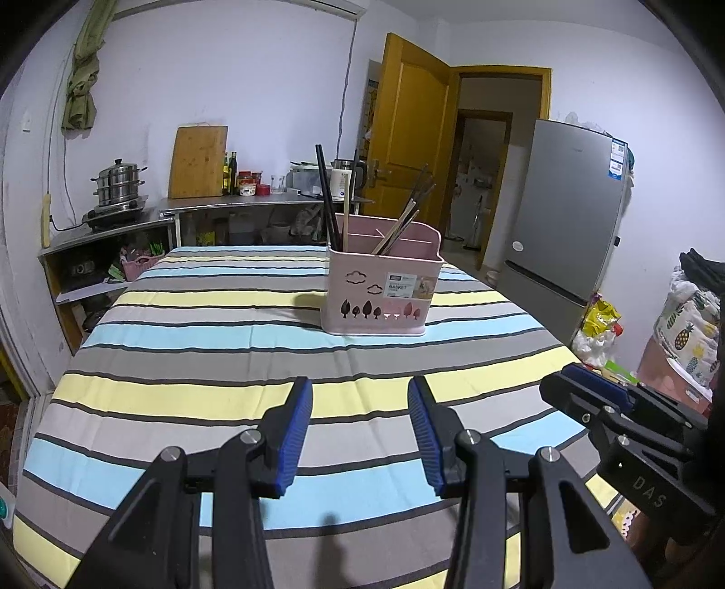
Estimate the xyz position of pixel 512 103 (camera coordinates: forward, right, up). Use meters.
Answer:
(2.116, 1.722, 2.325)

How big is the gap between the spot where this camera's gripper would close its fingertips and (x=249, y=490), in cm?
8.0

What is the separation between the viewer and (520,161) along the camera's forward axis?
91.97 inches

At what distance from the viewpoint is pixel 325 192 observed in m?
0.309

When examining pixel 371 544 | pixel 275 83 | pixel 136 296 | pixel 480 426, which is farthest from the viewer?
pixel 275 83

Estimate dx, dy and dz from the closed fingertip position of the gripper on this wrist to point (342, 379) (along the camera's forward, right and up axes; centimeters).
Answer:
(15.7, -1.6, -3.7)

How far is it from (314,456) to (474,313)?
0.361 m

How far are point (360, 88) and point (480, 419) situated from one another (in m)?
2.174

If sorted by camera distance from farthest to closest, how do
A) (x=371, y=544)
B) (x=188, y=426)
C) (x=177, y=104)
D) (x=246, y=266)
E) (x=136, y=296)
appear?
(x=177, y=104)
(x=246, y=266)
(x=136, y=296)
(x=188, y=426)
(x=371, y=544)

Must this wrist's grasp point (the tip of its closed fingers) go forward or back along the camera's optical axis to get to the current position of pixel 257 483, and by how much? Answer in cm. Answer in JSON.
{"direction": "back", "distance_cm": 6.8}

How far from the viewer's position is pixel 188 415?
0.208 metres

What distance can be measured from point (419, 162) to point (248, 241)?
4.269ft

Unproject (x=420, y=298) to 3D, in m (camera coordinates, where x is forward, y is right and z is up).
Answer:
(0.359, 0.081, 0.016)

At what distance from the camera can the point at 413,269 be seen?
334mm

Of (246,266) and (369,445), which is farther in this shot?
(246,266)

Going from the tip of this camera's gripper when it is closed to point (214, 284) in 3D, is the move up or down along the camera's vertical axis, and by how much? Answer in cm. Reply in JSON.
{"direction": "up", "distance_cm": 8.0}

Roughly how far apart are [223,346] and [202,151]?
1482 millimetres

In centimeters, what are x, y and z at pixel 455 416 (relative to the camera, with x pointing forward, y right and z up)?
(8.9, 3.4, -3.7)

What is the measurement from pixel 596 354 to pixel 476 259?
267.5 cm

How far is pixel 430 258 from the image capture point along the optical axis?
37.0 centimetres

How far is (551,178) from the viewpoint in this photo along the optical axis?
3.048ft

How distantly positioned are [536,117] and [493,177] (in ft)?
4.790

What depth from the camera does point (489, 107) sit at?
236.7 cm

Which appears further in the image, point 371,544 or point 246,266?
point 246,266

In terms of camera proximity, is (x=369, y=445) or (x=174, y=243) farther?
(x=174, y=243)

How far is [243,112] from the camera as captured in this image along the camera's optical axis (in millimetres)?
1250

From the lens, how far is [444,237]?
3.584 meters
